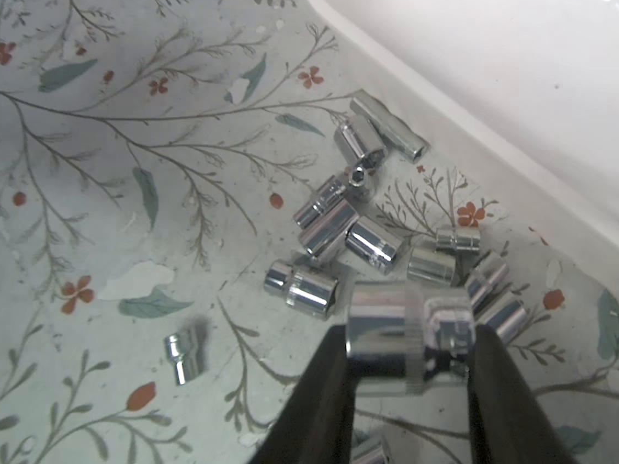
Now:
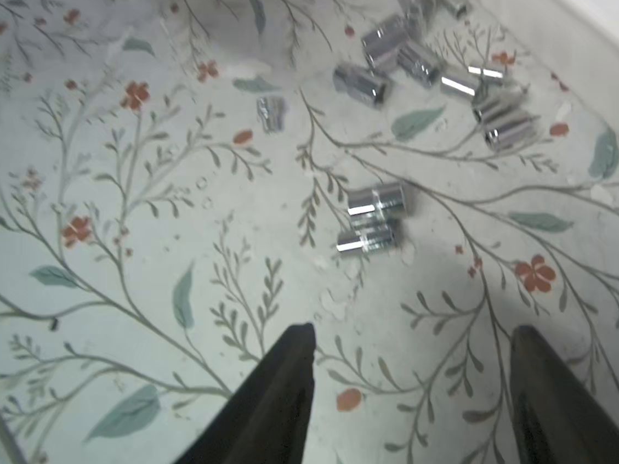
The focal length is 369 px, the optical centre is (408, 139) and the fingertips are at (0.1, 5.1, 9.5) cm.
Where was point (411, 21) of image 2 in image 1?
[356, 188]
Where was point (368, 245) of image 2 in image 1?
out of view
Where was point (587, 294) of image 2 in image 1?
out of view
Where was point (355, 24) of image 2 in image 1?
[282, 189]
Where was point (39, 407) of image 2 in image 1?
out of view
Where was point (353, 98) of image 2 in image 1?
[296, 304]
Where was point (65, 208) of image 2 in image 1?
out of view
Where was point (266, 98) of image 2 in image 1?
[174, 324]
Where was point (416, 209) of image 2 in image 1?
out of view
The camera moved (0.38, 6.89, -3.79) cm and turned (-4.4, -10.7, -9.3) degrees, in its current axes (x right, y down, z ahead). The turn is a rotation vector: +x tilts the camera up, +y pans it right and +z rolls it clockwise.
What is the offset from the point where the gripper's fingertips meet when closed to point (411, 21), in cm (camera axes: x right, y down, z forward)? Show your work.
Match in image 1: (356, 188)
Lens distortion: small, but non-square pixels can throw off triangulation
Depth ~ 21.3 cm
Right of the camera ~ 0.2 cm
Down from the camera ~ -6.4 cm
From the fingertips = (right, down, depth) - fingertips = (0.2, -6.4, 21.3) - (0.1, 5.1, 9.5) = (0.1, -11.5, 11.8) cm
If I closed now, would that point be between the fingertips? no
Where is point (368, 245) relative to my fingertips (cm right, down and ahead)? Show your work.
Match in image 1: out of view, so can't triangulate
Depth ~ 17.5 cm
Right of the camera ~ -1.9 cm
Down from the camera ~ 4.7 cm
From the fingertips = (right, down, depth) - fingertips = (-1.9, 4.7, 17.5) - (0.1, 5.1, 9.5) = (-2.0, -0.4, 8.0) cm
If I closed now, would that point be between the fingertips? no
